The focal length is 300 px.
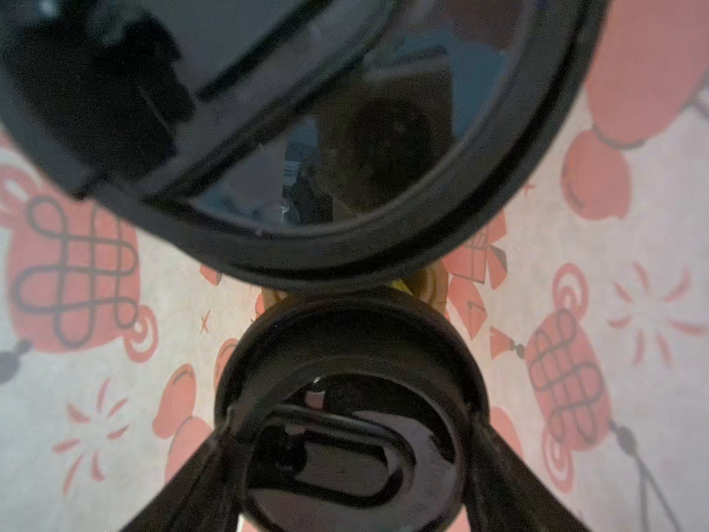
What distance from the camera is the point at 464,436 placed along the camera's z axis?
8.1 centimetres

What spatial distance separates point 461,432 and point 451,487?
0.016 meters

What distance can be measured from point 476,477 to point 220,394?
0.073 m

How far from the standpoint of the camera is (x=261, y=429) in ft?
0.252

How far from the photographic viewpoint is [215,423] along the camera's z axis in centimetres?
8.8

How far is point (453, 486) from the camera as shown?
0.083 metres

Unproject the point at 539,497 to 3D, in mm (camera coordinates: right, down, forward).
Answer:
(37, 43, 62)

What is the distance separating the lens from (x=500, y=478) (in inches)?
2.71

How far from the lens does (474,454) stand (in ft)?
0.267

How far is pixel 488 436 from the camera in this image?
78 millimetres

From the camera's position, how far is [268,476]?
0.268 feet

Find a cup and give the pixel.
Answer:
(349, 329)

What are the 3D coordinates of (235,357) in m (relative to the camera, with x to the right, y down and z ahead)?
(-0.034, 0.024, 0.086)
